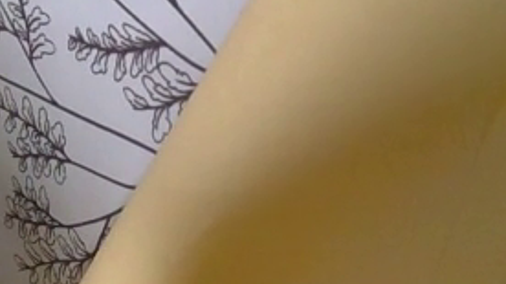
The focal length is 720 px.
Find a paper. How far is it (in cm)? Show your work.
Position in the image: (290, 222)
Edge pixels: (247, 10), (480, 146)
Apparent span = sqrt((480 - 247)^2 + (146 - 10)^2) = 270 px
Actual span ≈ 2.6 cm
Distance from the camera = focal length * actual span / apparent span = 720 * 2.6 / 270 = 6.9 cm
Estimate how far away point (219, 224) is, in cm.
8.3
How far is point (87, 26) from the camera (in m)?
0.094
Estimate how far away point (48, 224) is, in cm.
11.4
